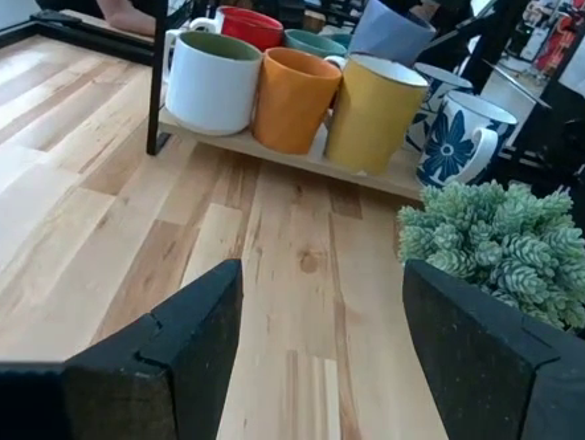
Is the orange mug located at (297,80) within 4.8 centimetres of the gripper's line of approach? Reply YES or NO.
YES.

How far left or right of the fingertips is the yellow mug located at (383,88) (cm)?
Right by 8.5 centimetres.

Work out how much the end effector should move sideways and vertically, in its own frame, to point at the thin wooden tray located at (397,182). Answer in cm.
Right by 11.9 centimetres, then down by 9.6 centimetres.

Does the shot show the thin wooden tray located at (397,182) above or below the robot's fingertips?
Above.

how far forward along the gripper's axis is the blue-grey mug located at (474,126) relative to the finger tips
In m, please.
0.367 metres.

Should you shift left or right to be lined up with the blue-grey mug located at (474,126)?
Right.

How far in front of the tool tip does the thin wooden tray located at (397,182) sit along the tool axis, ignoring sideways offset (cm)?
40.2 centimetres.

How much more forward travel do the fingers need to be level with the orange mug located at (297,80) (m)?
0.364 metres.

